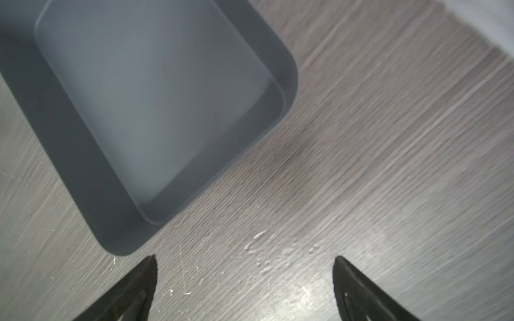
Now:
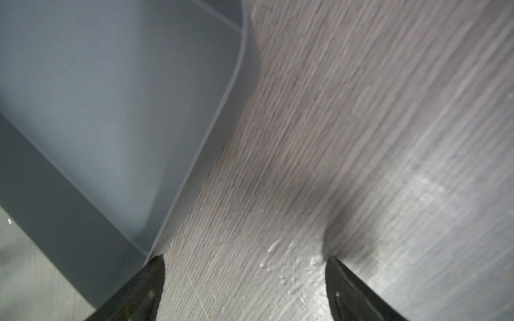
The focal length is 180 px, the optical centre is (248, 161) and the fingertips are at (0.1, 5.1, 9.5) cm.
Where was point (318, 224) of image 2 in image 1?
[295, 225]
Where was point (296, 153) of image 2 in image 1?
[293, 173]
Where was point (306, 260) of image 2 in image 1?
[280, 250]
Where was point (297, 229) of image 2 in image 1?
[279, 225]
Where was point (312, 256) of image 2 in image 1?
[284, 248]
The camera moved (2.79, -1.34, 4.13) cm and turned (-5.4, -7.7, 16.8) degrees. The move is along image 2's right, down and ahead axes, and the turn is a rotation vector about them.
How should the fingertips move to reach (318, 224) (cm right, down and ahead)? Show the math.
In image 1: (295, 225)
Lens distortion: small
Without the rotation = (295, 225) rotated by (5.4, 7.7, -16.8) degrees = (335, 189)
Parallax in y = 189 - 224 = -35 px
Pixels from centre = 189 - 161 = 28 px
Depth = (focal length · move down - pixels from centre · move ahead) / parallax = (180 · (-1.34) - 28 · 4.13) / (-35) = (-241.2 - 115.64) / (-35) = -356.84 / (-35) = 10.2 cm
Right of the camera ≈ 4.0 cm
Down from the camera ≈ 3.3 cm
From the fingertips = (right, down, depth) - fingertips = (4.0, 3.3, 10.2) - (0.1, 5.1, 9.5) = (3.9, -1.8, 0.7) cm
Between the fingers? maybe
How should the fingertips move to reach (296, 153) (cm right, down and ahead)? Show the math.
In image 1: (293, 173)
Lens distortion: small
Without the rotation = (293, 173) rotated by (5.4, 7.7, -16.8) degrees = (319, 139)
Parallax in x = 319 - 296 = 23 px
Pixels from centre = 319 - 248 = 71 px
Depth = (focal length · move right - pixels from centre · move ahead) / parallax = (180 · 2.79 - 71 · 4.13) / 23 = (502.2 - 293.23) / 23 = 208.97 / 23 = 9.1 cm
Right of the camera = (x - centre x) · depth / focal length = (296 - 248) · 9.1 / 180 = 2.4 cm
Down from the camera = (y - centre y) · depth / focal length = (153 - 161) · 9.1 / 180 = -0.4 cm
From the fingertips = (right, down, depth) - fingertips = (2.4, -0.4, 9.1) - (0.1, 5.1, 9.5) = (2.3, -5.5, -0.4) cm
Between the fingers? no
